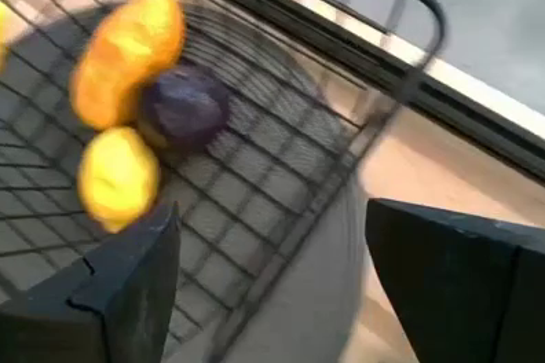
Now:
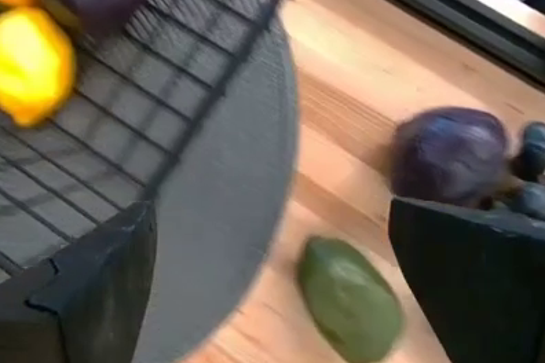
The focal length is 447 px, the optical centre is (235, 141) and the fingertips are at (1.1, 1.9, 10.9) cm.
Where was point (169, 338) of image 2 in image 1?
out of view
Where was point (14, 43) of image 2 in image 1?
[108, 157]
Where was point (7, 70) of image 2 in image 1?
[100, 181]
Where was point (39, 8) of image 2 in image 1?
[133, 129]
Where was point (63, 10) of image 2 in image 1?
[154, 131]
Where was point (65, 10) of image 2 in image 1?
[155, 131]
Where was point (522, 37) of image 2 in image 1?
out of view
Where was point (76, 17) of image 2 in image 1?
[164, 137]
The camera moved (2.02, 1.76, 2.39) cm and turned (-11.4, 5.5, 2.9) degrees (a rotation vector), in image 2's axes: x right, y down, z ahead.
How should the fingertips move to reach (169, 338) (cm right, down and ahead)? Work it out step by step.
Match in image 1: out of view, so can't triangulate
Estimated depth ≈ 28.4 cm
Right of the camera = (x − centre x) × depth ÷ focal length = (169 − 235) × 28.4 ÷ 447 = -4.2 cm
Down from the camera = (y − centre y) × depth ÷ focal length = (338 − 141) × 28.4 ÷ 447 = 12.5 cm
From the fingertips = (right, down, depth) − fingertips = (-4.2, 12.5, 28.4) − (1.1, 1.9, 10.9) = (-5.3, 10.6, 17.5) cm
Would the fingertips close on that exact spot? no
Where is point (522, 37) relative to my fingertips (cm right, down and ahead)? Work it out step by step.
Match in image 1: out of view, so can't triangulate
Estimated depth ≈ 26.7 cm
Right of the camera ≈ 17.3 cm
Down from the camera ≈ -6.3 cm
From the fingertips = (right, down, depth) − fingertips = (17.3, -6.3, 26.7) − (1.1, 1.9, 10.9) = (16.2, -8.2, 15.8) cm
Would the fingertips close on that exact spot? no
